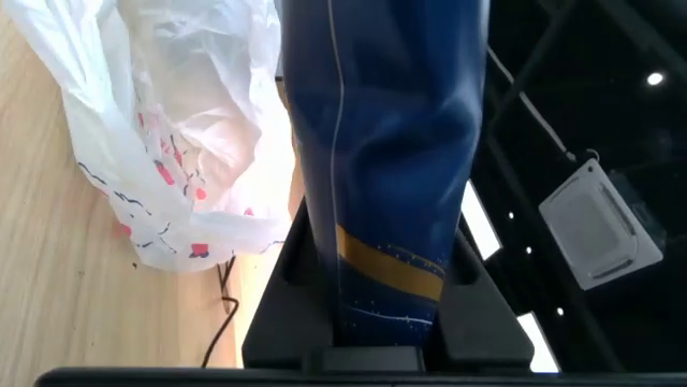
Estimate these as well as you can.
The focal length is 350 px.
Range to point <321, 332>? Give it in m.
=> The depth of point <321, 332> is 0.070 m.
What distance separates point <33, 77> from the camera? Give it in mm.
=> In camera coordinates, point <33, 77> has a depth of 193 mm.
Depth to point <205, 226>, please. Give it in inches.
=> Point <205, 226> is at a depth of 9.0 in.
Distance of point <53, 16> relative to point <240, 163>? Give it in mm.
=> Point <240, 163> and point <53, 16> are 338 mm apart.
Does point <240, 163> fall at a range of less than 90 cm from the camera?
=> yes
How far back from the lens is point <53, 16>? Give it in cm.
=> The camera sees point <53, 16> at a depth of 11.6 cm.
